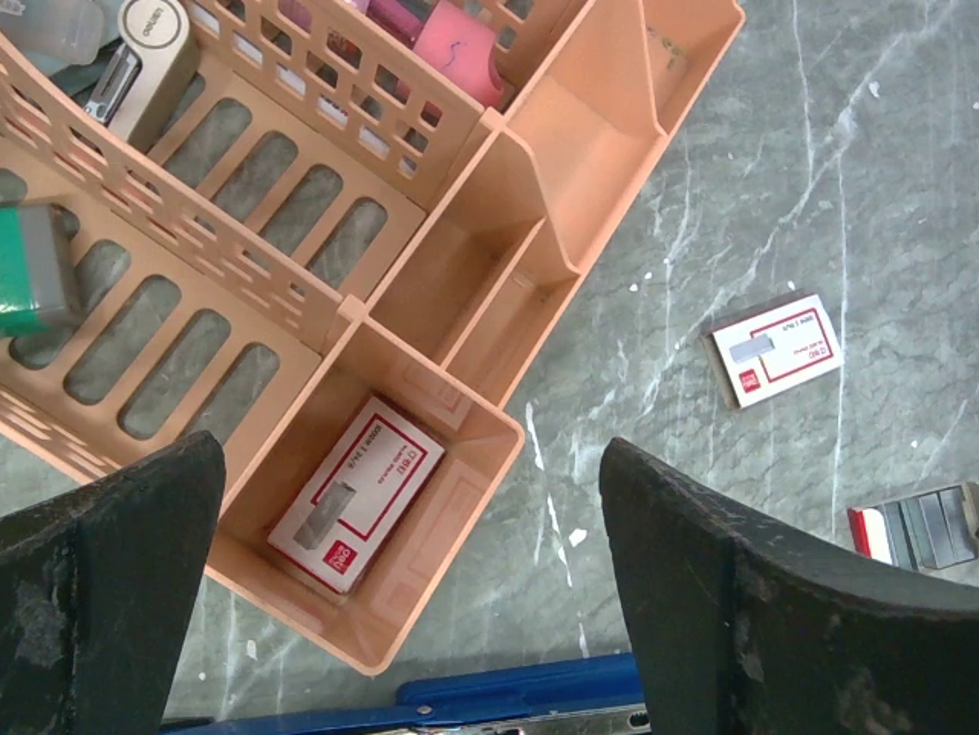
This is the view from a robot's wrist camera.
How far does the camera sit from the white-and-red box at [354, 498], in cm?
25.7 cm from the camera.
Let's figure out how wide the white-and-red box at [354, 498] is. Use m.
About 0.037 m, judging by the image.
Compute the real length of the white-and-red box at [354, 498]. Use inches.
Estimated 2.8 in.
